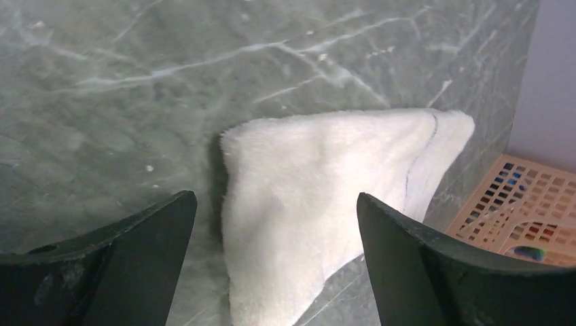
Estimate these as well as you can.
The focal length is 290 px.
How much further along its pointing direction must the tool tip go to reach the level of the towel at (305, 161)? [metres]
About 0.043 metres.
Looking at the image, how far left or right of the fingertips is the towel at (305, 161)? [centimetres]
1.8 centimetres right.
